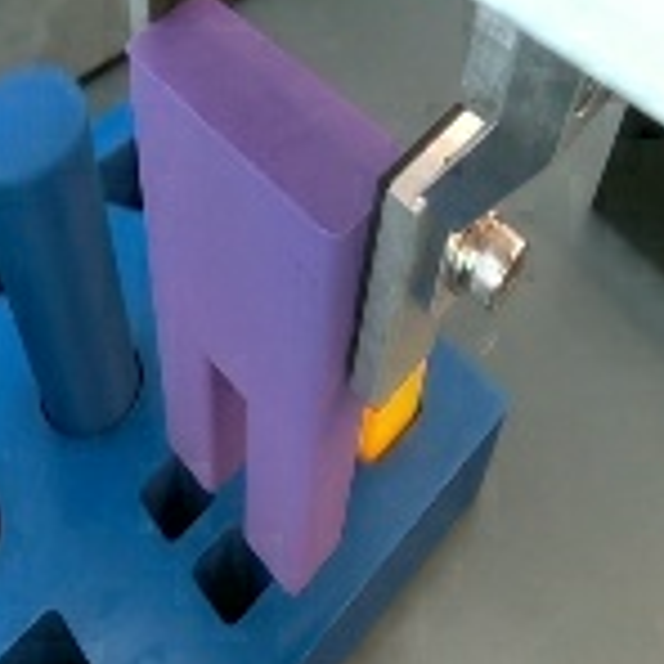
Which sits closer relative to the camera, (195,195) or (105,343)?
(195,195)

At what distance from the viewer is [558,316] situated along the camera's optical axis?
38.2cm

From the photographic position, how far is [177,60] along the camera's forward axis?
0.449ft

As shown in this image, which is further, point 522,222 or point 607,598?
point 522,222

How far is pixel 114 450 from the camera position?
0.875ft

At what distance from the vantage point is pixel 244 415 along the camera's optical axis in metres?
0.20

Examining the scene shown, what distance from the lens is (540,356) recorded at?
0.37 meters

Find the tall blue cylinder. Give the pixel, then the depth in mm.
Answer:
[56, 249], 212 mm

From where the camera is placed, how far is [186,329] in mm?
171

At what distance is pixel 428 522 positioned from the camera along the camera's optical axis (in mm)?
278

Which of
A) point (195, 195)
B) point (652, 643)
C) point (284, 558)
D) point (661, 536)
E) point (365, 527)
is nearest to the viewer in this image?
point (195, 195)

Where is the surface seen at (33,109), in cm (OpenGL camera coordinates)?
(-9.1, 5.1, -20.8)

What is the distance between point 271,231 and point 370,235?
1.8 centimetres

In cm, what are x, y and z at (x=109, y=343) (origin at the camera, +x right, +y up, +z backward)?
(-8.1, -0.3, -24.9)

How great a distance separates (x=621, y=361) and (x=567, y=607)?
0.361ft

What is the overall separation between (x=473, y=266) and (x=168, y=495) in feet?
0.63

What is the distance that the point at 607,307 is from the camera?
387 millimetres
